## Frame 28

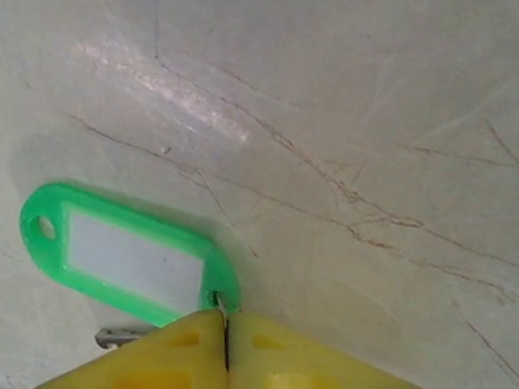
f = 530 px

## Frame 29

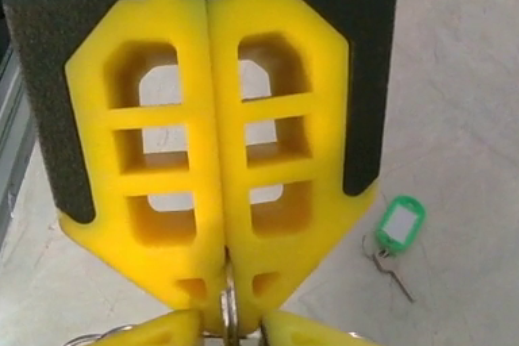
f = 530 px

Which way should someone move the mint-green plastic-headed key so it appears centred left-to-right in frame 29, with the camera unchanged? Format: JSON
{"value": "left"}
